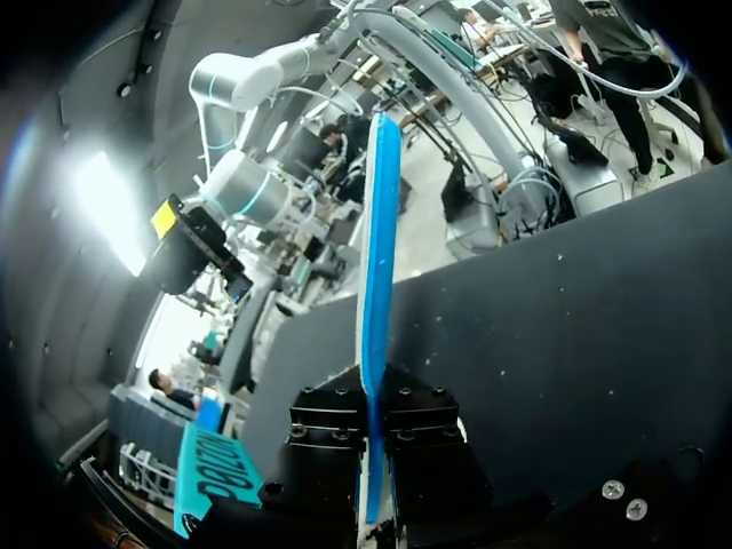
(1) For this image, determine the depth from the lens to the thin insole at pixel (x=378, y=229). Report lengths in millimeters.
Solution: 82 millimeters
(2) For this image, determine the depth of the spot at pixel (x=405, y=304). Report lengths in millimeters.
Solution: 279 millimeters
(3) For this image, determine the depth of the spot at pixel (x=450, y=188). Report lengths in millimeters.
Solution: 866 millimeters
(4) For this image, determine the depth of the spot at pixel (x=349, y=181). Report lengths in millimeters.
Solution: 2049 millimeters
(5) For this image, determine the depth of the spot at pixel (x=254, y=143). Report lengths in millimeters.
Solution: 4202 millimeters
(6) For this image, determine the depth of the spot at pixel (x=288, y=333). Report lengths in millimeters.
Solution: 559 millimeters
